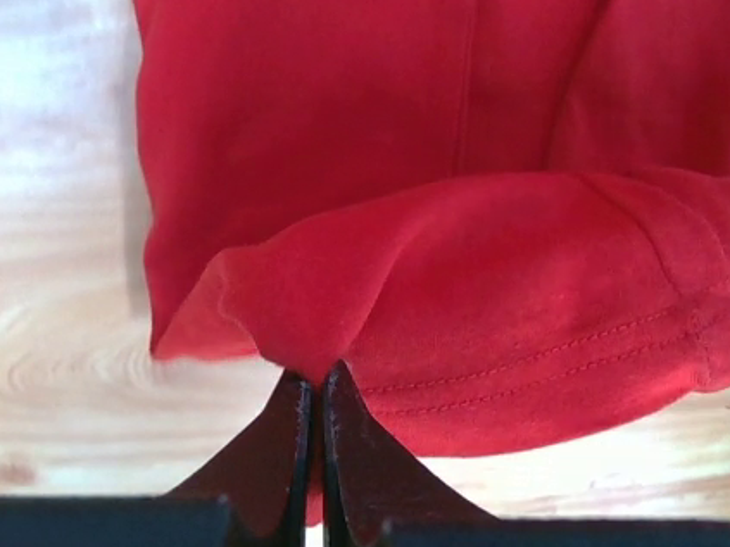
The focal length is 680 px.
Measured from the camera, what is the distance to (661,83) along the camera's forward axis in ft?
0.779

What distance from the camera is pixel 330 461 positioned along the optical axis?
0.291 ft

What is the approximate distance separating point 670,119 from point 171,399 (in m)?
0.212

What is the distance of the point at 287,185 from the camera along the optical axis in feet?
0.715

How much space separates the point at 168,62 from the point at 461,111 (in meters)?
0.094

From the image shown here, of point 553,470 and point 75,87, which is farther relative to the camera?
point 553,470

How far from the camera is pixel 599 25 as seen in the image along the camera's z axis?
222mm

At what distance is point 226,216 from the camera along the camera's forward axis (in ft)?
0.708

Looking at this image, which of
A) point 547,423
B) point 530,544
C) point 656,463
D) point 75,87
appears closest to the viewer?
point 530,544

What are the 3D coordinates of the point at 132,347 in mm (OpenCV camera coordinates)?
(-87, 28, 245)

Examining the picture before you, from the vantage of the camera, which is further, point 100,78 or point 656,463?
point 656,463

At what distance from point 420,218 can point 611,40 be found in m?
0.119

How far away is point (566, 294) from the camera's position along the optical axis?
0.504 feet

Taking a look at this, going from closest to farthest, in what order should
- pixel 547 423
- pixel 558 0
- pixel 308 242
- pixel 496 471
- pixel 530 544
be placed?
pixel 530 544, pixel 308 242, pixel 547 423, pixel 558 0, pixel 496 471

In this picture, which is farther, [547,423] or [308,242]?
[547,423]

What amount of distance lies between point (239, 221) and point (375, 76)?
63 mm

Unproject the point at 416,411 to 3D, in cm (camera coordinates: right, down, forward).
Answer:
(1.2, 3.2, 15.6)

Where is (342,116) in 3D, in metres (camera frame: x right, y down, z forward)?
(-0.007, -0.050, 0.214)

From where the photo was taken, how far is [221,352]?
0.700ft

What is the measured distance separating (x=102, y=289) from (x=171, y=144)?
62 millimetres

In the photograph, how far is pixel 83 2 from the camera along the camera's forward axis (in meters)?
0.185

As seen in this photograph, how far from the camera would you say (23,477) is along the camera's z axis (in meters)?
0.261

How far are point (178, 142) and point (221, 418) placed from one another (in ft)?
0.398
